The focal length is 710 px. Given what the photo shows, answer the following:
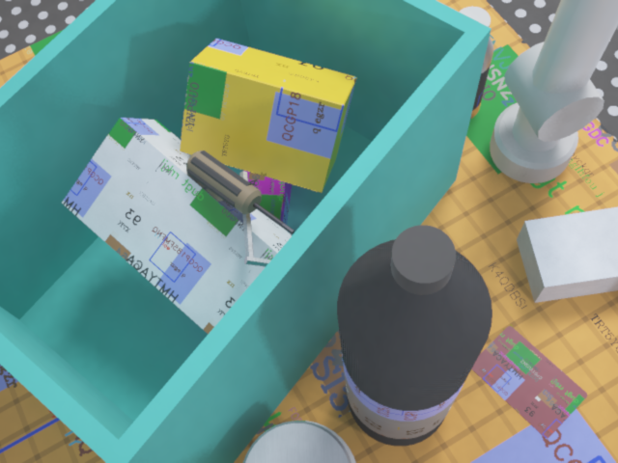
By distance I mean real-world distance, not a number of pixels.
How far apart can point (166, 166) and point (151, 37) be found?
131 millimetres

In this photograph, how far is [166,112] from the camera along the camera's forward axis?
0.677 meters

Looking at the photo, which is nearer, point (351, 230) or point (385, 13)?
point (351, 230)

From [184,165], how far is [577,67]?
0.315 m

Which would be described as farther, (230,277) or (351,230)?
(230,277)

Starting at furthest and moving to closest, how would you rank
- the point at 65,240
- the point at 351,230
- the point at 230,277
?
the point at 65,240 → the point at 230,277 → the point at 351,230

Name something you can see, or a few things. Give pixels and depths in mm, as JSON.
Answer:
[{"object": "card", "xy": [528, 381], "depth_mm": 613}, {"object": "box", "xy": [170, 221], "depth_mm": 544}, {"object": "bottle", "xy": [409, 333], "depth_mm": 366}]

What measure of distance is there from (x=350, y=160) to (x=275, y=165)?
0.169 meters

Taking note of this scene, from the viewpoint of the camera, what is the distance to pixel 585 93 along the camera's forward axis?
0.583 m

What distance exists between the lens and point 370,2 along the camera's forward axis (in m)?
0.546

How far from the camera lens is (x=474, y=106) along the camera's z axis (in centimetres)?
71.1

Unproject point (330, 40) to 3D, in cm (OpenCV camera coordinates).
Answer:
(1.9, -16.8, 62.6)

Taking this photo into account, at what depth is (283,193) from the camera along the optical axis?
66.1 cm

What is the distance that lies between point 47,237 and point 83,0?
152.7 cm

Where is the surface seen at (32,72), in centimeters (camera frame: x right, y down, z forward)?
(-20.3, -11.7, 51.7)

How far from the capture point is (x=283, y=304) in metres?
0.466

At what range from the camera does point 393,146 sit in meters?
0.469

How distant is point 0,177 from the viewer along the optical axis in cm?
54.5
